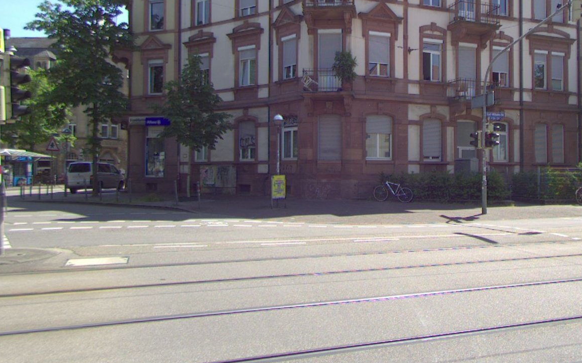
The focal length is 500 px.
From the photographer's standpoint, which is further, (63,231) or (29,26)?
(29,26)

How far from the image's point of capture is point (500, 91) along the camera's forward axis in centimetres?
2463

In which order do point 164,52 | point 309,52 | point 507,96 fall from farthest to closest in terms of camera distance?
1. point 164,52
2. point 507,96
3. point 309,52

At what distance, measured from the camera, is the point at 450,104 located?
2329cm

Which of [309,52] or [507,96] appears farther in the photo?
[507,96]

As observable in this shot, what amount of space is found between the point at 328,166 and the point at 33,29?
55.7 ft

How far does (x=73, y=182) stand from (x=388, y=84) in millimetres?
21484

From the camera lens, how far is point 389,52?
22.7 m

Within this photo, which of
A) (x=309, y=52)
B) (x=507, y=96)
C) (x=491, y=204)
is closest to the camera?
(x=491, y=204)

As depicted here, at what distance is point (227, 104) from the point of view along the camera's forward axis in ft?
87.4

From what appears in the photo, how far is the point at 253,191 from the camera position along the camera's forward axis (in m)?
25.4

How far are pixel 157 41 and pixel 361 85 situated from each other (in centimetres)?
1340

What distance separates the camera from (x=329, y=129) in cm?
2269

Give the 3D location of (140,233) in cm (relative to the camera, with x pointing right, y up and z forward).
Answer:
(-371, -123, 1295)

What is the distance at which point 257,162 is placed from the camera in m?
25.5

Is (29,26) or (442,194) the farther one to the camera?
(29,26)

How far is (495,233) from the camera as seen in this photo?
1145 centimetres

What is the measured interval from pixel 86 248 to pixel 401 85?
54.3 feet

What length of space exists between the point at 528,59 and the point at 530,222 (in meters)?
13.9

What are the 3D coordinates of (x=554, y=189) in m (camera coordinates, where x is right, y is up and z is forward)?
(11.35, -0.35, 20.32)

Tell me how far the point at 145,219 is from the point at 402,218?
28.0 ft

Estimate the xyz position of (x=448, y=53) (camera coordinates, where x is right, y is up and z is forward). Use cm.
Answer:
(785, 614, 2370)

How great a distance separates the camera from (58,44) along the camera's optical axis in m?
26.4
